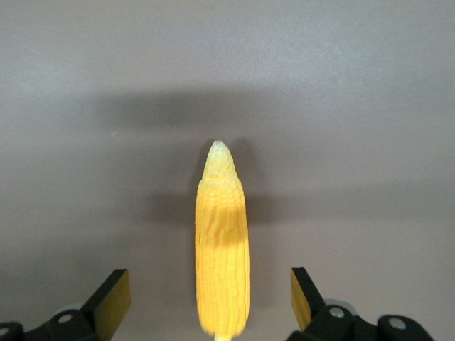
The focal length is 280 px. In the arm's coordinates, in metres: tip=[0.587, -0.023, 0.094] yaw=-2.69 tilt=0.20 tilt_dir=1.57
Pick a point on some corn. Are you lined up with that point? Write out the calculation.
Corn: pixel (222, 227)
Where the gripper would land: (221, 226)
Error right in the picture ≈ 0.001 m
Error up in the picture ≈ -0.002 m
Picture right, in the arm's axes = (cos(yaw), sin(yaw)) = (cos(-2.69), sin(-2.69)) = (-0.900, -0.436)
Picture up, in the arm's axes = (-sin(yaw), cos(yaw)) = (0.436, -0.900)
Move = error right × picture right + error up × picture up = 0.001 × (-0.900, -0.436) + (-0.002) × (0.436, -0.900) = (-0.002, 0.001) m
New position = tip + move = (0.587, -0.023) + (-0.002, 0.001) = (0.585, -0.022) m
Distance to move = √((-0.002)² + 0.001²) = 0.002 m
Lined up (within 0.02 m)? 0.002 < 0.02, so yes
